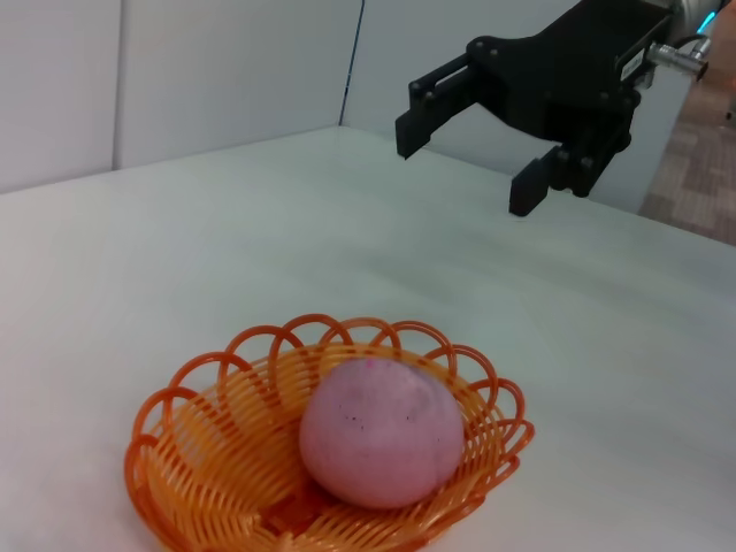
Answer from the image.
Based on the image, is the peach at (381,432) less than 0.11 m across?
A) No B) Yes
B

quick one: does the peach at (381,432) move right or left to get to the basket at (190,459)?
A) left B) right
A

